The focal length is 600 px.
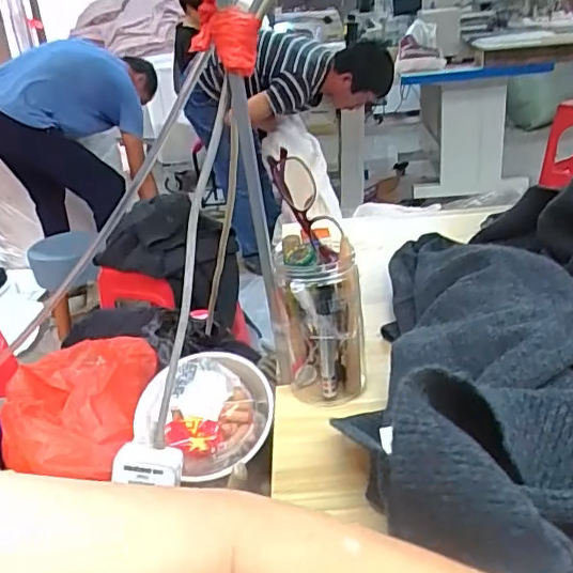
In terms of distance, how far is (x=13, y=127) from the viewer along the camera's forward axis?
207.2 cm

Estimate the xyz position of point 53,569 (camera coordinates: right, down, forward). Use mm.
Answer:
(-78, 95, 202)

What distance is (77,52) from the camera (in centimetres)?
209.6

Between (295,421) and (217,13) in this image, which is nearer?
(217,13)

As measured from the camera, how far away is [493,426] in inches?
15.60

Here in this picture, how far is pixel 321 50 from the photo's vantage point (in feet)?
7.005

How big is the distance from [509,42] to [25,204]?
2.087 meters

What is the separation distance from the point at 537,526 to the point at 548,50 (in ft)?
8.055

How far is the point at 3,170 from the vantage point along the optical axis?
246.9 centimetres

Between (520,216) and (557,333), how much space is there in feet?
1.075

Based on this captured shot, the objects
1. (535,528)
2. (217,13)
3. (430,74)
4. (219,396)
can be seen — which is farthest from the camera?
(430,74)

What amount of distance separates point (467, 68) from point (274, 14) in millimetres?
870

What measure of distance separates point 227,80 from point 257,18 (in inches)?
2.13

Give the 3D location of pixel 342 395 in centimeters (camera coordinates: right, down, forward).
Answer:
(5.7, 11.0, 60.9)

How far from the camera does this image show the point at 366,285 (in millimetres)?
827

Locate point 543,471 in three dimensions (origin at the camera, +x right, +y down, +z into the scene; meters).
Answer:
(0.177, 0.127, 0.412)

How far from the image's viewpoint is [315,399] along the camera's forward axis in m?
0.615

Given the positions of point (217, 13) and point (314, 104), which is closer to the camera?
point (217, 13)

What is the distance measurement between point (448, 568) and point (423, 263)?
54.0 centimetres

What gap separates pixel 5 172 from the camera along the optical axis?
96.81 inches

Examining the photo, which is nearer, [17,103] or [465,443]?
[465,443]

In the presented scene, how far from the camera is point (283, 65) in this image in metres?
2.092

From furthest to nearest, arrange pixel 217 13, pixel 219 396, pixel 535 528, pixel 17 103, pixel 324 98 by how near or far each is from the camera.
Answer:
pixel 324 98 → pixel 17 103 → pixel 219 396 → pixel 217 13 → pixel 535 528
